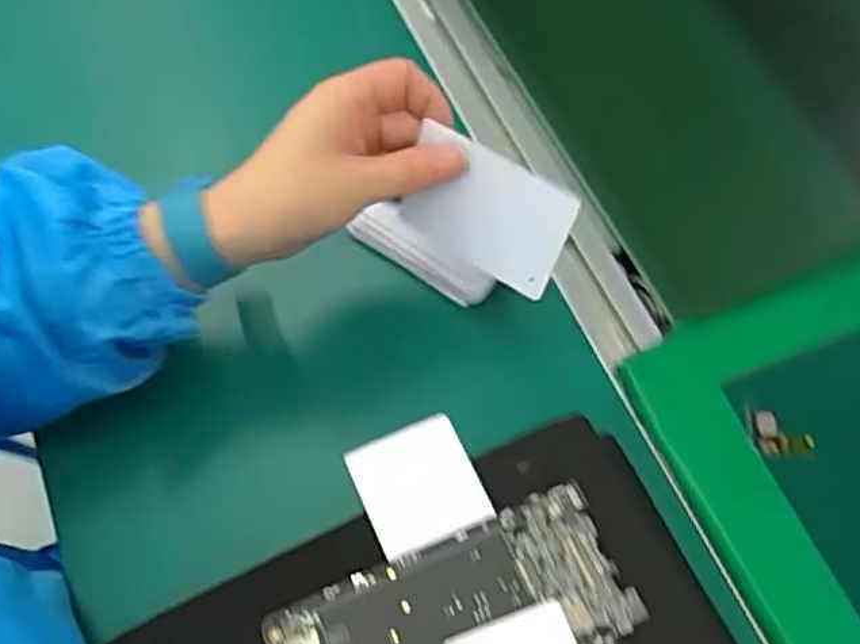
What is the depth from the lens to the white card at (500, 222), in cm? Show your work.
Opposite edges: (420, 133), (579, 211)
Physical span parallel to the image plane ≈ 8.4 cm
Apparent span = √((579 - 420)² + (211 - 133)²) = 177 px
Focal length ≈ 770 px
Depth = focal length · physical span / apparent span = 770 · 8.4 / 177 = 36.5 cm
